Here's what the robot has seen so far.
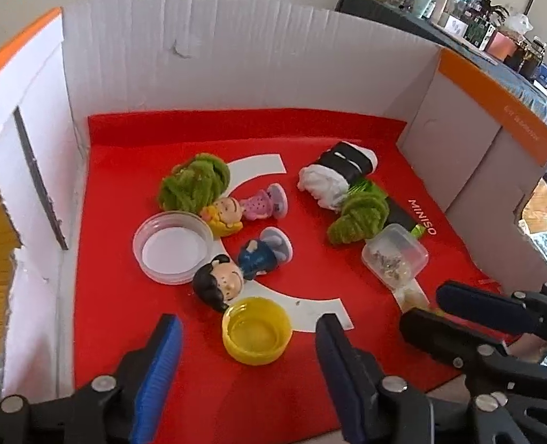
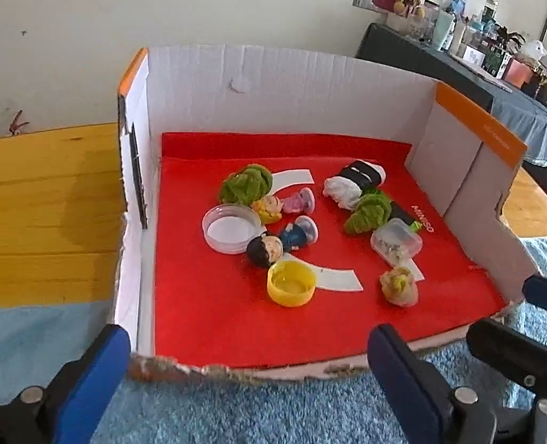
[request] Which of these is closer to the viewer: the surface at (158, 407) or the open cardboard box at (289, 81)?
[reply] The surface at (158, 407).
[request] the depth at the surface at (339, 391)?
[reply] 16.3 centimeters.
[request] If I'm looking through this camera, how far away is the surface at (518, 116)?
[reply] 73.1 centimeters.
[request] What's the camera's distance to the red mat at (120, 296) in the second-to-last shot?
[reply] 14.2 centimeters.
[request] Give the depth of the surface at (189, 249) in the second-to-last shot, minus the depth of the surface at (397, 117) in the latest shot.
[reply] -13.9 centimeters.
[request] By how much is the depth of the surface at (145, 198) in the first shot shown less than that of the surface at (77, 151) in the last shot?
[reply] 10.8 centimeters.
